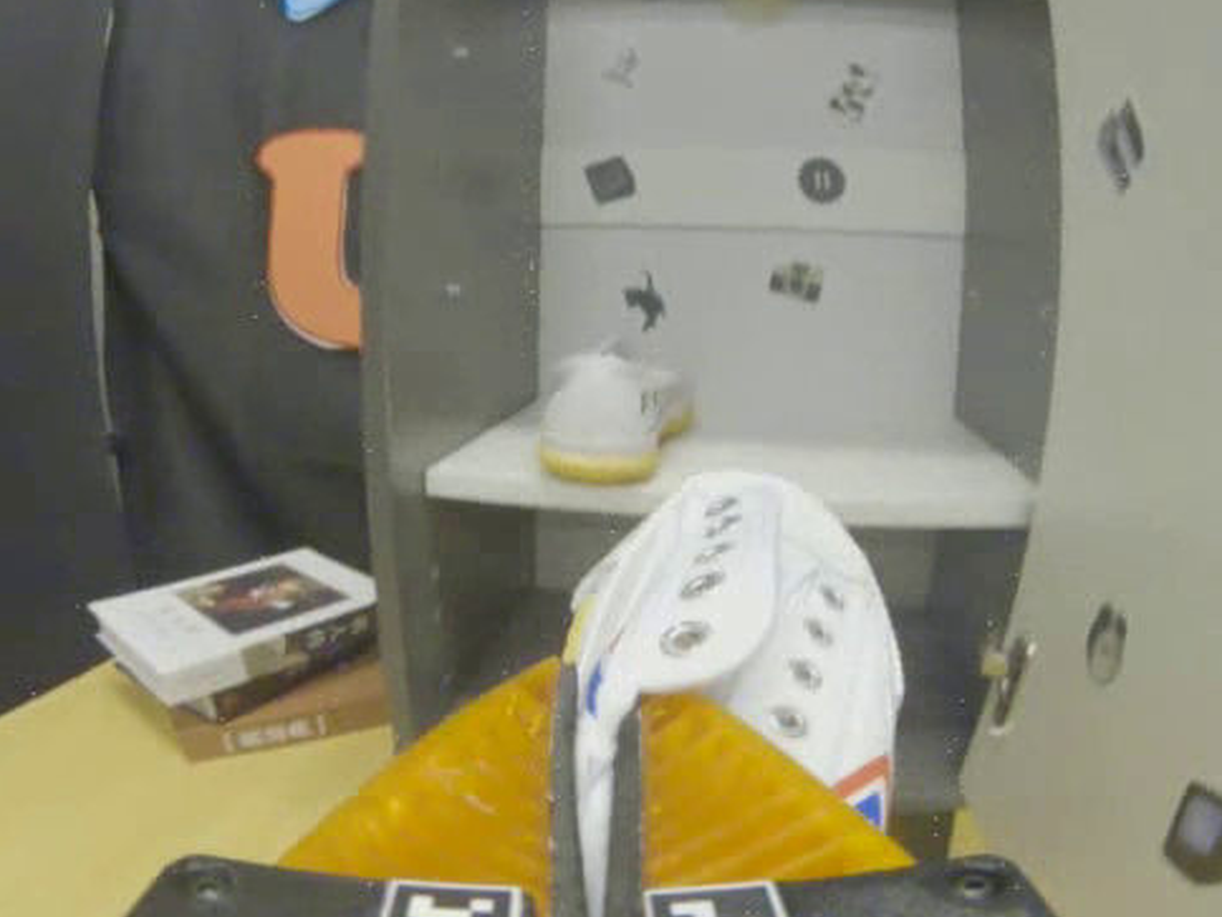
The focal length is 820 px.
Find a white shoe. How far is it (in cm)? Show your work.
Position in the image: (622, 402)
Opposite edges: (548, 398), (664, 440)
Size in the image = √((664 − 548)² + (440 − 398)²) = 123 px
Physical size ≈ 6.6 cm
Distance from the camera = focal length × physical size / size in the image = 820 × 6.6 / 123 = 44.0 cm
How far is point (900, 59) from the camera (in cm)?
59.8
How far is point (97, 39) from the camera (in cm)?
91.6
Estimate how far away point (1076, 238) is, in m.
0.340
